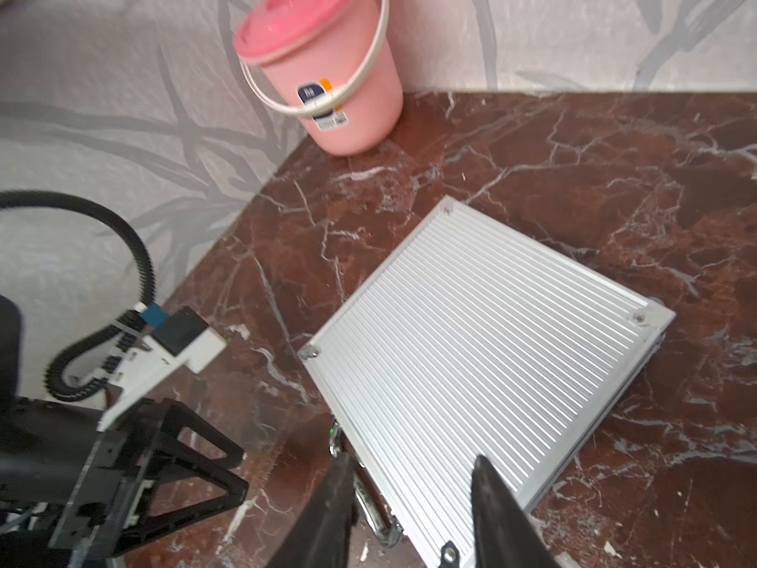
Q1. How do I reposition the tool tip sideways and up or down so it's aimed at the chrome metal handle located at <388, 535>, in centimetres? Answer in a sentence.
A1. The sideways and vertical offset from the gripper's axis to the chrome metal handle located at <388, 535> is 1.7 cm left and 19.2 cm down.

Q2. How far ahead of your fingertips is the chrome metal handle located at <388, 535>, counting only the way the gripper faces, in centimetres? Answer in a sentence.
A2. The remaining forward travel before the fingers are even with the chrome metal handle located at <388, 535> is 8.2 cm.

